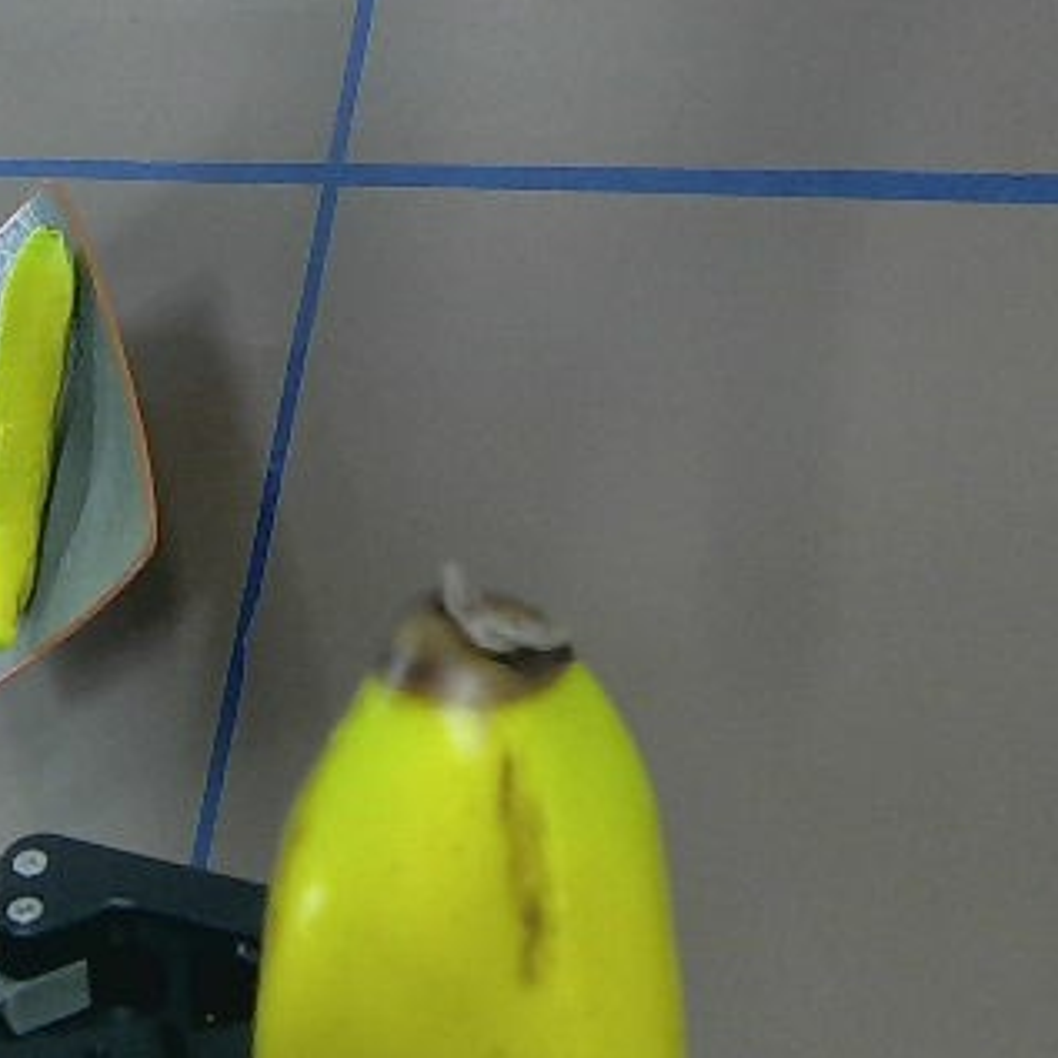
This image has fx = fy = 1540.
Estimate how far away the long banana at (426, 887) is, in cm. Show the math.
Real size ≈ 3.8 cm
Endpoints: (272, 887), (665, 887)
Size in pixels = 665 − 272 = 393 px
Depth = focal length × real size / size in pixels = 1540 × 3.8 / 393 = 14.9 cm
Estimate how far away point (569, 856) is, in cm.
14.1
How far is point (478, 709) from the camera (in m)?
0.142
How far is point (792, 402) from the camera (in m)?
0.547
